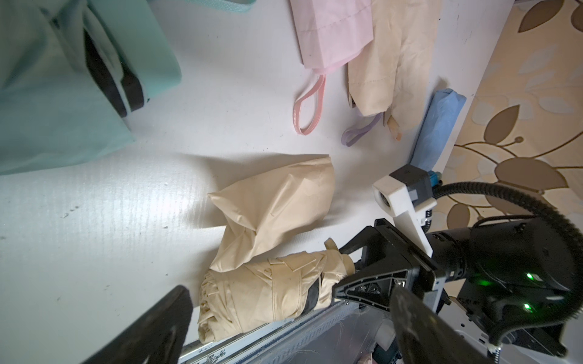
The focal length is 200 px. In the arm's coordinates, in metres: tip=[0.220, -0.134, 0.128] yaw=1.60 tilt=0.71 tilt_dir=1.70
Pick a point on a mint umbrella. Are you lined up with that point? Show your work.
Mint umbrella: at (63, 94)
Spot straight below the gripper: (203, 200)
Error right in the picture: about -0.056 m
Error up in the picture: about 0.083 m
Picture right, in the arm's axes = (cos(yaw), sin(yaw)) = (cos(1.60), sin(1.60)) = (-0.029, 1.000)
Picture up, in the arm's axes = (-sin(yaw), cos(yaw)) = (-1.000, -0.029)
Move = error right * picture right + error up * picture up = -0.056 * (-0.029, 1.000) + 0.083 * (-1.000, -0.029) = (-0.081, -0.058) m
Goal = tip + move = (0.220, -0.134) + (-0.081, -0.058) = (0.139, -0.192) m
Length of the move = sqrt((-0.081)^2 + (-0.058)^2) = 0.100 m
Lined up (within 0.02 m)? 0.100 >= 0.02, so no
